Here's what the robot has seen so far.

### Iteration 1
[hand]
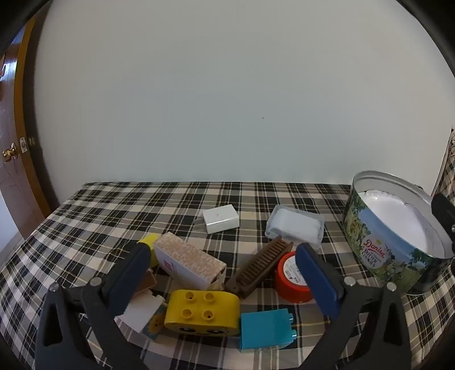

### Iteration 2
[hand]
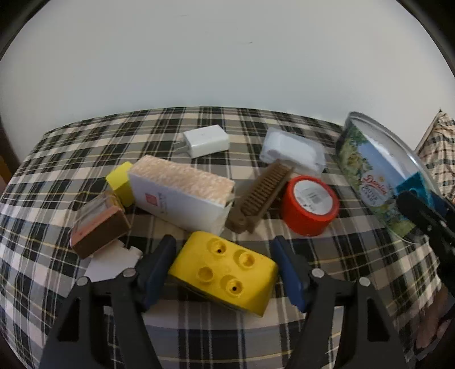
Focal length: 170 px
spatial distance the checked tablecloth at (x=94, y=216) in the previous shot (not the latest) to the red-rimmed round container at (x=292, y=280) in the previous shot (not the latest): 0.355 meters
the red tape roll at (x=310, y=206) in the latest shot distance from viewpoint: 0.133 meters
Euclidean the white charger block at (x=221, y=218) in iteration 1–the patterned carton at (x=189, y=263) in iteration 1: 0.102 meters
